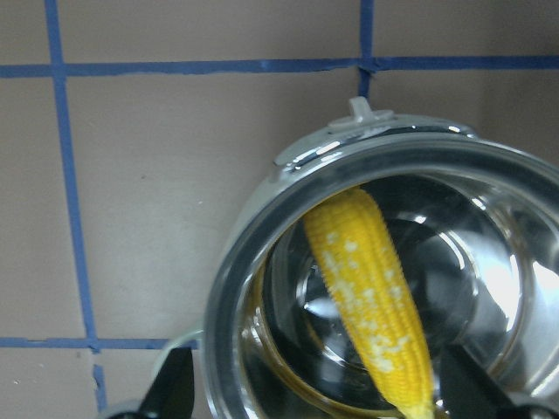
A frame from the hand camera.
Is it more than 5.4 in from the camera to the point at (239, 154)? Yep.
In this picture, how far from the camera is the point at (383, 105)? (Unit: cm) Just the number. 32
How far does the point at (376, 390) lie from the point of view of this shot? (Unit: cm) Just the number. 31
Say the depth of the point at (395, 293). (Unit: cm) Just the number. 26
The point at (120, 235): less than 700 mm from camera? Yep.
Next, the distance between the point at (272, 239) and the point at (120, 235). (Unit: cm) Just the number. 19
